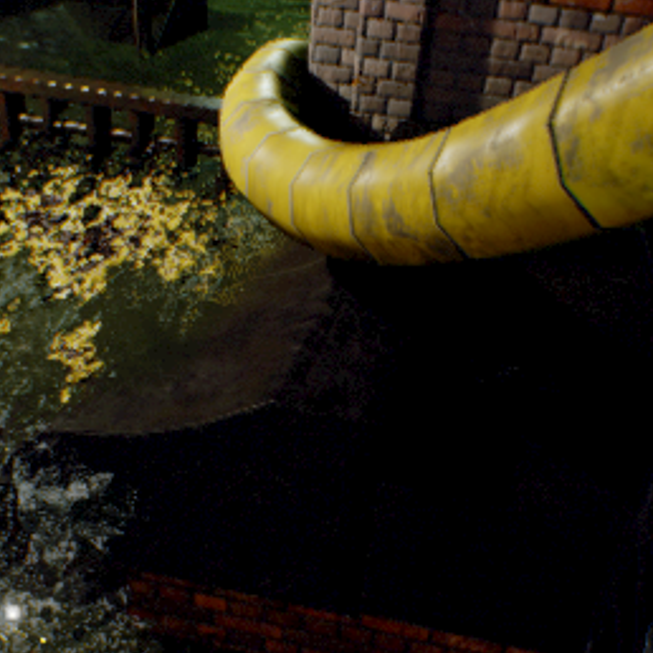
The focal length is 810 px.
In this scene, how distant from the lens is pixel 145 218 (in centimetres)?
549

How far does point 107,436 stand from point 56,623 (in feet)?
4.05

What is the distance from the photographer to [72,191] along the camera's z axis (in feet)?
19.1

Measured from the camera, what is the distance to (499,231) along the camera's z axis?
2216 millimetres

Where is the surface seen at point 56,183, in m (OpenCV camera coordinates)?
(-1.81, -0.93, 5.64)

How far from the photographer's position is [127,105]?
527cm

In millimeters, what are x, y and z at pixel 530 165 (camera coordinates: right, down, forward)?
(499, -380, 2018)

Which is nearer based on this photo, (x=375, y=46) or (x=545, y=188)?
(x=545, y=188)

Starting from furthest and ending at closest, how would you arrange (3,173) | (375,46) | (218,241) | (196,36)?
(196,36) → (3,173) → (218,241) → (375,46)

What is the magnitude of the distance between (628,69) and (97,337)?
2.74 m

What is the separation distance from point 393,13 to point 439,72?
388mm

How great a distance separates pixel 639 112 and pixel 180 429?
1925mm

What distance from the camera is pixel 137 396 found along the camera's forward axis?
3.34 metres

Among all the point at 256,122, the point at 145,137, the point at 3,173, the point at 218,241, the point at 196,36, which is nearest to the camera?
the point at 256,122

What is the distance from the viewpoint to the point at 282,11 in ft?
41.8

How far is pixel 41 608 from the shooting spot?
382 cm

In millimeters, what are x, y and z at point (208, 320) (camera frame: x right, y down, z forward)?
(-562, -10, 3937)

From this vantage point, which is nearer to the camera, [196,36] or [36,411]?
[36,411]

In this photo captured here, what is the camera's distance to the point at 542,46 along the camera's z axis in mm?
4341

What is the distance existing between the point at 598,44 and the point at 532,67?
0.34 meters

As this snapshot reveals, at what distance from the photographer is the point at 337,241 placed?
9.72ft

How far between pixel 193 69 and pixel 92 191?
4159 millimetres

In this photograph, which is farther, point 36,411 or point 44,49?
point 44,49
